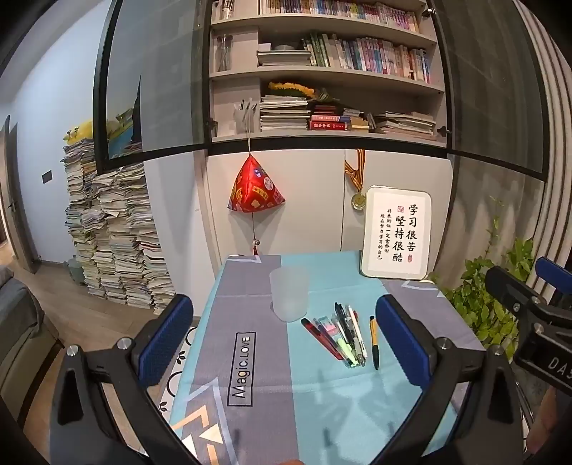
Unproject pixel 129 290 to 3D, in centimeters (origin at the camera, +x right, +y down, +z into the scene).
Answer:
(-95.8, 34.7, 105.0)

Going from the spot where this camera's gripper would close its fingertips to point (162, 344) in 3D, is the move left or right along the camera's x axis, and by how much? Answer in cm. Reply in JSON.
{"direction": "left", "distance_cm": 5.1}

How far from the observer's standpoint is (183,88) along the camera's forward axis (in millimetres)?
569

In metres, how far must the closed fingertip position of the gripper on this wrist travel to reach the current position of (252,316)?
0.343

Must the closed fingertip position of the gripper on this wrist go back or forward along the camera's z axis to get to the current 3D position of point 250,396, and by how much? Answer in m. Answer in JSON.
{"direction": "forward", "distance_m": 0.132}

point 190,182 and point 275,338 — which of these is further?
point 190,182

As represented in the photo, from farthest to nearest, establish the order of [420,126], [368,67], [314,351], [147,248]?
1. [147,248]
2. [420,126]
3. [368,67]
4. [314,351]

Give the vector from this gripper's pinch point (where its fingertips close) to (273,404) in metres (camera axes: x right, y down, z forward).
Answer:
(-0.020, 0.218, 0.121)

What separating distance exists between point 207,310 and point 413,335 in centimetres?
45.6

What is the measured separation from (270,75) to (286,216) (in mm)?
578

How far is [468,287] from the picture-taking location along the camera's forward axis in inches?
20.24

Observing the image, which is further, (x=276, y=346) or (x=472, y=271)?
(x=472, y=271)

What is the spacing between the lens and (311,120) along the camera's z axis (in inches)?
28.27

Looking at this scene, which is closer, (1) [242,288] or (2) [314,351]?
(2) [314,351]

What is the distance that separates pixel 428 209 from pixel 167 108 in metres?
0.887

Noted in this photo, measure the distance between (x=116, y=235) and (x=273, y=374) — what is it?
1.103 meters

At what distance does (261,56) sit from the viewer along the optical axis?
61.7cm

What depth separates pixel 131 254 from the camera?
95.2 cm

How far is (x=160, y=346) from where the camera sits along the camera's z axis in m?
0.069

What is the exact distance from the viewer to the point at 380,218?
53.7 cm

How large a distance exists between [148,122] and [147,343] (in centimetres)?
84.4

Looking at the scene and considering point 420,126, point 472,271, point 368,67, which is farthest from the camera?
point 420,126

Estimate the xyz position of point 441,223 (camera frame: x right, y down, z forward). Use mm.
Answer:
(727, -46, 852)

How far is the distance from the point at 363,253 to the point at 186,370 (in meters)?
0.486

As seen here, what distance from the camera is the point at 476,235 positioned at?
2.286 ft

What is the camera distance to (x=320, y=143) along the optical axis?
0.750 metres

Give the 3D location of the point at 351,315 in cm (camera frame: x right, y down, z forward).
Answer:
(13.0, 16.7, 41.4)
